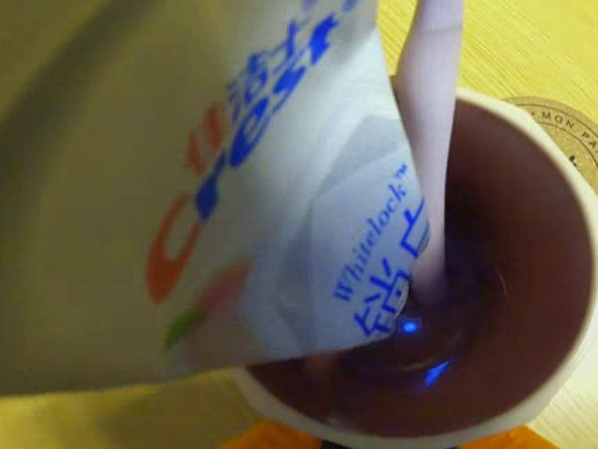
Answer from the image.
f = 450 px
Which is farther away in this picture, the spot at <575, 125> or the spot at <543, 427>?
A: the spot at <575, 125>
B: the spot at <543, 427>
A

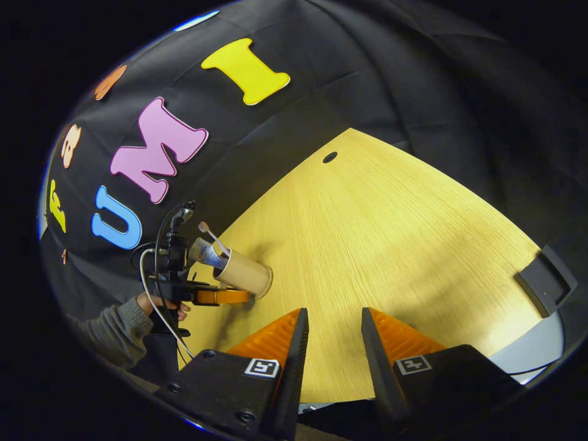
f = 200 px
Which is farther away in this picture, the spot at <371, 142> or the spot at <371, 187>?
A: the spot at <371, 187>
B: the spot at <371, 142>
B

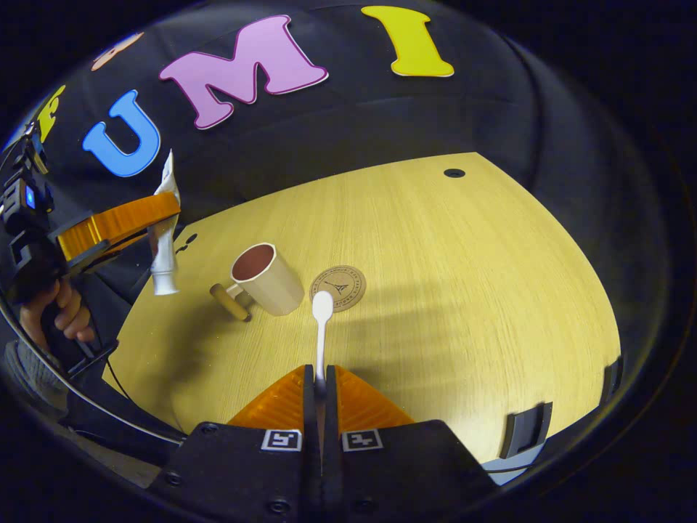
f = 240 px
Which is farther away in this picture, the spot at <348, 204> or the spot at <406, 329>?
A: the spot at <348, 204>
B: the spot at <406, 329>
A

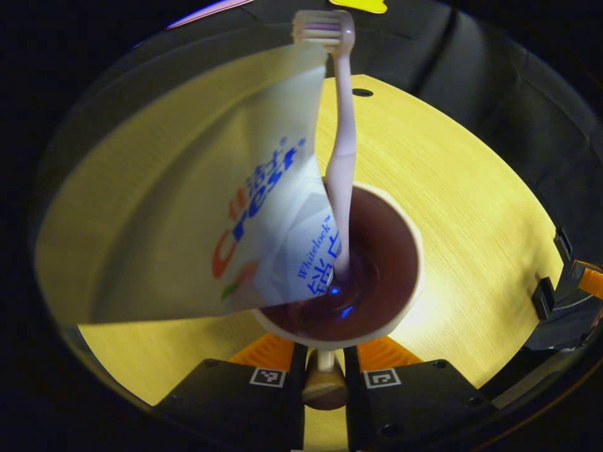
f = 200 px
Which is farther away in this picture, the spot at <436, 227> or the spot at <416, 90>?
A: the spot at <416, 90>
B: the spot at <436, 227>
A

